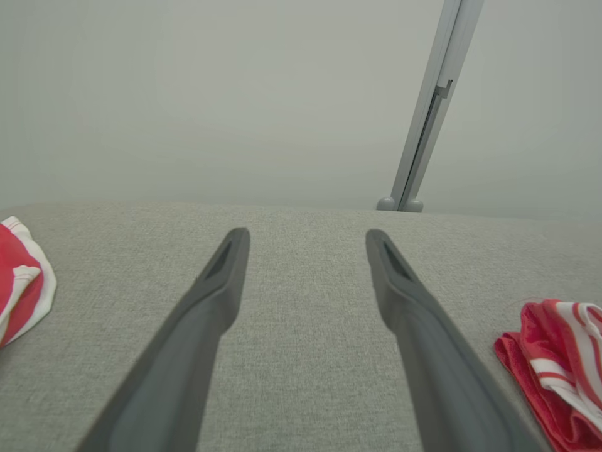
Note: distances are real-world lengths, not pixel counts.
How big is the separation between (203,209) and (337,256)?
0.18 meters

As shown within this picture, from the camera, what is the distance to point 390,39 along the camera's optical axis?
1.697 feet

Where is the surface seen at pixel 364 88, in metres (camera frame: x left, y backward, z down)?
(-0.119, -0.562, -0.258)

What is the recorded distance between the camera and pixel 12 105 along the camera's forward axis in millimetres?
561

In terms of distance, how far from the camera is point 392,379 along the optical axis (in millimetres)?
196

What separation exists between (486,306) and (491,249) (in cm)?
10.9

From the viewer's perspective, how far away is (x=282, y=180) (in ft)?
2.19

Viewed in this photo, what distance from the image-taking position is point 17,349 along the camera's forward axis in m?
0.20

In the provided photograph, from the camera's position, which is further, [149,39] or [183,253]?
[149,39]

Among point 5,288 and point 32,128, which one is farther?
point 32,128

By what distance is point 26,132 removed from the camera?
59.1cm

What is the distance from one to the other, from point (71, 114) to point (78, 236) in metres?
0.40

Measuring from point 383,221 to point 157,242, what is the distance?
25.4 centimetres

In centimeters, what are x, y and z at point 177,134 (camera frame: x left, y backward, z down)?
(23.9, -60.3, -17.9)

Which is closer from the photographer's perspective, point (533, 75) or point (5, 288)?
point (5, 288)

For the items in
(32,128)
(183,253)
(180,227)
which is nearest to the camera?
(183,253)

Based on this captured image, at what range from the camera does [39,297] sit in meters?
0.23

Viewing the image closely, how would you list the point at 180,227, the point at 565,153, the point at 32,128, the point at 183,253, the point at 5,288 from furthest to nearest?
the point at 565,153
the point at 32,128
the point at 180,227
the point at 183,253
the point at 5,288

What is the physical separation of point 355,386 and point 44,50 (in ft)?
2.29

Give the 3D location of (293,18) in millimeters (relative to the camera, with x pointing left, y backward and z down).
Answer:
(13, -497, -346)

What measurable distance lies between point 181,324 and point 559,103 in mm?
802

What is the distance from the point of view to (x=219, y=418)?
0.17 metres

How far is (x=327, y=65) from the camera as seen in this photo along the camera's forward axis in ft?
1.77
